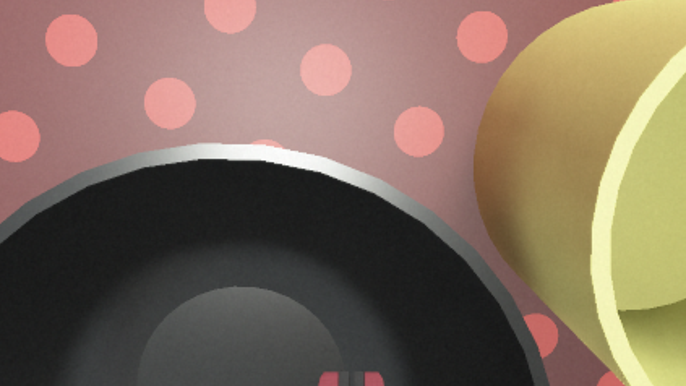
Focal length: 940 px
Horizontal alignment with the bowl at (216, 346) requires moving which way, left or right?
left
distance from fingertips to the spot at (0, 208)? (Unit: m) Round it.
approximately 0.13 metres
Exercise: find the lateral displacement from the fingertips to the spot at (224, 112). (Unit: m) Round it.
0.03 metres left
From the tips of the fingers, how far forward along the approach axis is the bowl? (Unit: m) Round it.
approximately 0.07 metres
